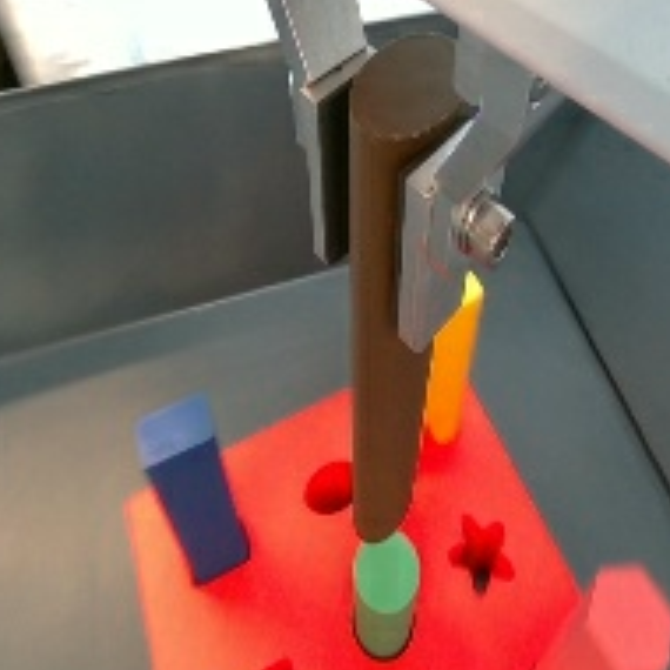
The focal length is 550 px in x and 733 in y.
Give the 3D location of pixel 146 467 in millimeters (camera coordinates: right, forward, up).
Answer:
(-81, 239, -43)

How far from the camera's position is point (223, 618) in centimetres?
30.4

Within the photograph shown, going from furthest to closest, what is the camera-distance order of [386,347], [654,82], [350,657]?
[350,657] → [386,347] → [654,82]

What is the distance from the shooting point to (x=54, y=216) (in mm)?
426

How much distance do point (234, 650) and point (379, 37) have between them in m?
0.340

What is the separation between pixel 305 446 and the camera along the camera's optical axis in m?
0.357

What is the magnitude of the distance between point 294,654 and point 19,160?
32.1cm

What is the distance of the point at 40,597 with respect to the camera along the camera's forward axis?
36.4 centimetres

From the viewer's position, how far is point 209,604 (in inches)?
12.13

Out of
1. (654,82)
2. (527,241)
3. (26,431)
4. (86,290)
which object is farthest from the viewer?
(527,241)

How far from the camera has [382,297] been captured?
0.147 m

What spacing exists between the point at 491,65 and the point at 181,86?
1.170 feet

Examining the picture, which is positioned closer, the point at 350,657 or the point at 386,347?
the point at 386,347

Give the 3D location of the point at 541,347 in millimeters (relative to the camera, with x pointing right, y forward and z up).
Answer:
(173, 454, -8)

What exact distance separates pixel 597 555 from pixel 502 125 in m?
0.333

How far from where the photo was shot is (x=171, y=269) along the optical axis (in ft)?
1.537

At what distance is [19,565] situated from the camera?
37.5 cm

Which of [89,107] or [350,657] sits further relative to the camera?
[89,107]

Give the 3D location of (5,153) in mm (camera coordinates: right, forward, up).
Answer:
(-231, 400, 95)

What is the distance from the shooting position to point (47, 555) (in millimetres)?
378

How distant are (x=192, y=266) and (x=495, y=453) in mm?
274

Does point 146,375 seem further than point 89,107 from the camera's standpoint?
Yes

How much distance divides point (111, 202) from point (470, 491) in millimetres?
312
